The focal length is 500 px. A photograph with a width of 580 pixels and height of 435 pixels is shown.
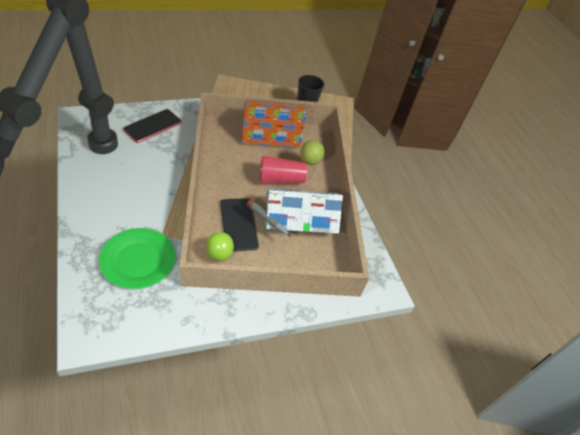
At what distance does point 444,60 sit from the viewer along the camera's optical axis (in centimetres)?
258.7

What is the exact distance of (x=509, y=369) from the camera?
216.1cm

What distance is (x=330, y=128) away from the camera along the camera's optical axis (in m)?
1.51

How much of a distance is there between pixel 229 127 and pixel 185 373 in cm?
101.1

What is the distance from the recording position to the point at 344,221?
4.186 feet

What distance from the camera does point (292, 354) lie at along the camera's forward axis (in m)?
2.05

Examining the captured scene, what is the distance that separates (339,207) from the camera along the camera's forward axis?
1186mm

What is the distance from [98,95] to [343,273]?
2.340 ft

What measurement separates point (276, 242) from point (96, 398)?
3.591 ft

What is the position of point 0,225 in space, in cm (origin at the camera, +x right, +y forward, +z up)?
(-132.4, 222.8, -3.8)

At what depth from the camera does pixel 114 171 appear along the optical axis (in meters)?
1.27

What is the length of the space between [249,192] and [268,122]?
0.21m

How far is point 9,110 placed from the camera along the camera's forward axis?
3.101 feet

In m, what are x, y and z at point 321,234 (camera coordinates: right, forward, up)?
(0.076, 1.237, -0.041)

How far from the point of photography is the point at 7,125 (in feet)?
3.19

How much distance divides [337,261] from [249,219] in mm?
232

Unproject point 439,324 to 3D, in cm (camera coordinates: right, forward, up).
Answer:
(65.2, 225.4, -46.6)

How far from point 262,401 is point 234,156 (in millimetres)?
1015
